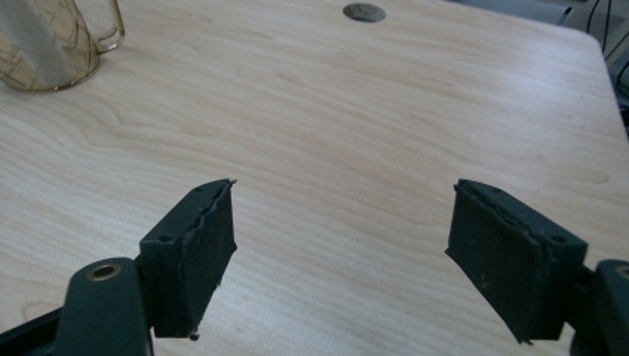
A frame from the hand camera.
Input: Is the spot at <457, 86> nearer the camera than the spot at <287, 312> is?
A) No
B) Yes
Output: A
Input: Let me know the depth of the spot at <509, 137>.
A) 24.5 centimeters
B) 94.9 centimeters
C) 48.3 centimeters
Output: A
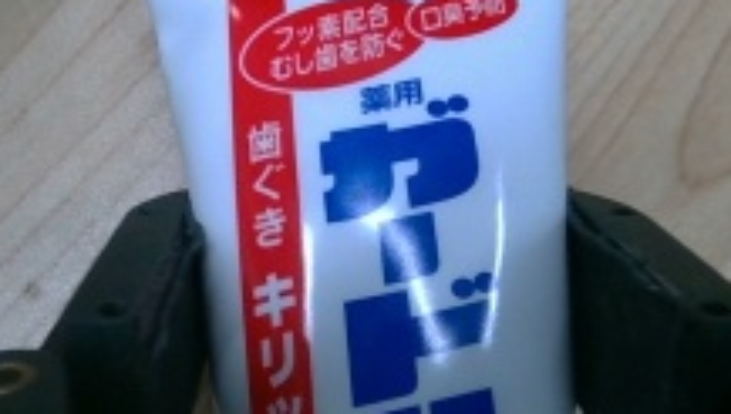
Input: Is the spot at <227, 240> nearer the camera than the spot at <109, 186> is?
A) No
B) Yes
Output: B
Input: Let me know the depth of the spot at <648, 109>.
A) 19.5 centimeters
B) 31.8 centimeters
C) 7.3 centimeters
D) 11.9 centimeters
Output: D
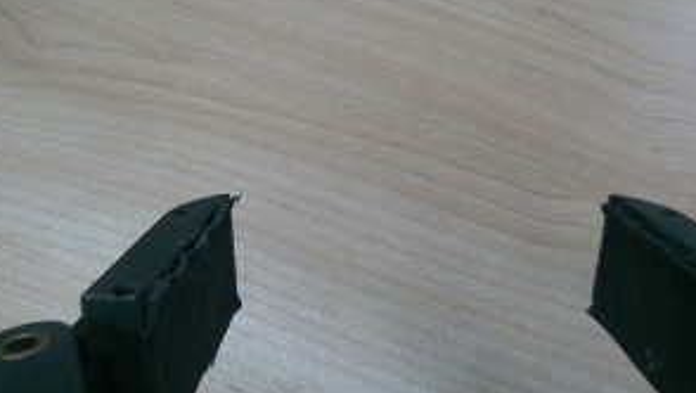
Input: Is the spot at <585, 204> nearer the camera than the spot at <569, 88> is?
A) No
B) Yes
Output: B
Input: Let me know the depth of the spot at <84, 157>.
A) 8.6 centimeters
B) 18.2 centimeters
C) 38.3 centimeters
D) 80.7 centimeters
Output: B
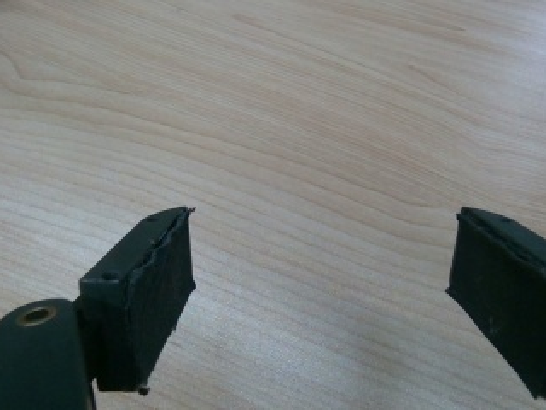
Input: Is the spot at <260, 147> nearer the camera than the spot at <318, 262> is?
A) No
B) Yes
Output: A
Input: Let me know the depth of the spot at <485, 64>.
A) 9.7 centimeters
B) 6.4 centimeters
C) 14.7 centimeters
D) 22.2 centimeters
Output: D
